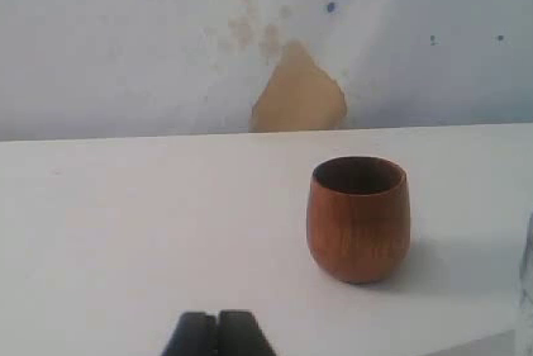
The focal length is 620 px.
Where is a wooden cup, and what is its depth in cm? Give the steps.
Location: (357, 213)
Edges: (358, 157), (358, 283)
Apparent span = 283 − 157 = 126 px
Physical span ≈ 9.0 cm
Distance = focal length × physical span ÷ apparent span = 620 × 9.0 ÷ 126 = 44.3 cm
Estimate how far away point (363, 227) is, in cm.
41.5
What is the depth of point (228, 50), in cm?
67.2
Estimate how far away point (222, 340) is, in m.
0.10
